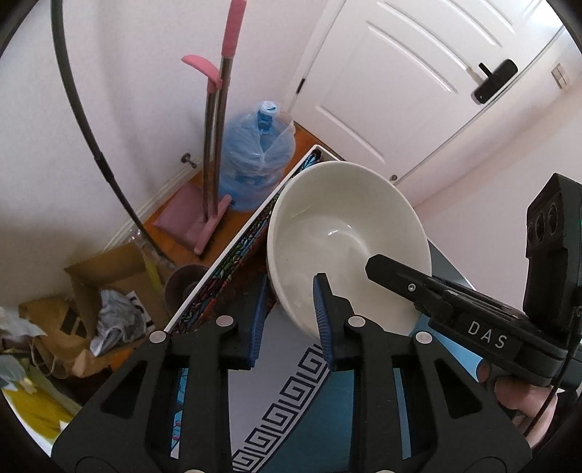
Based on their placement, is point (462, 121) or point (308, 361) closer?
point (308, 361)

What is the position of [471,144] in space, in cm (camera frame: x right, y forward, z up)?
(74.5, 65.2, 33.4)

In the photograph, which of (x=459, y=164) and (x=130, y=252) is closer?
(x=130, y=252)

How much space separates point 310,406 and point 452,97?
96.1cm

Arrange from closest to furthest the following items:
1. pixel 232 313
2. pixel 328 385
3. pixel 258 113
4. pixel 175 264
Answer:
pixel 232 313, pixel 328 385, pixel 258 113, pixel 175 264

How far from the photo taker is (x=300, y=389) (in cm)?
11.2

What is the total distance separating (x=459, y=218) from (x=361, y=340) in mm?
878

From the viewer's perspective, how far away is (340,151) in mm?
1094

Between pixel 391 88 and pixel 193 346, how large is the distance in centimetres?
96.1

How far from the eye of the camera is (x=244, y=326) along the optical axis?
77 millimetres

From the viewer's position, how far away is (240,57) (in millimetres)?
463

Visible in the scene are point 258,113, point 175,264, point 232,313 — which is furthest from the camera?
point 175,264

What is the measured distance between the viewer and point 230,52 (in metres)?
0.193

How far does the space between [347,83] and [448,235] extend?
2.413 feet

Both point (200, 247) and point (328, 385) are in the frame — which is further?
point (200, 247)

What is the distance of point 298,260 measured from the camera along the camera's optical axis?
0.142m

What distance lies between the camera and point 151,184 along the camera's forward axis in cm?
56.4

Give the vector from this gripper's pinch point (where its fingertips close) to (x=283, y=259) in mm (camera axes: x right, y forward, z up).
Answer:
(-4, 7, 13)

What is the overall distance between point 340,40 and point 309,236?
2.898 ft

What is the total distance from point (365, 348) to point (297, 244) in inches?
3.51

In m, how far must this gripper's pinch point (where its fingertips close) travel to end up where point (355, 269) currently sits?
0.049

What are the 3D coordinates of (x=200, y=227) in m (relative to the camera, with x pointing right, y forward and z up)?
(-0.332, 0.772, -0.009)

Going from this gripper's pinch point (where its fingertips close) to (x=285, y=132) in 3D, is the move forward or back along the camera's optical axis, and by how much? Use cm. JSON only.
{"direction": "forward", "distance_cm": 49.2}

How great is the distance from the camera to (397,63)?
0.597 m

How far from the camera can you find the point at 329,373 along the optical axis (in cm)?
12.1

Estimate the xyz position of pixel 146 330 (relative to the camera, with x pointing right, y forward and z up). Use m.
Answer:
(-0.487, 0.573, -0.354)

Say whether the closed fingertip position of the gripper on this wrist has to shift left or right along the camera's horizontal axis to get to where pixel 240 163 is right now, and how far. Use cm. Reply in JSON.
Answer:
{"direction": "left", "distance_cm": 13.8}
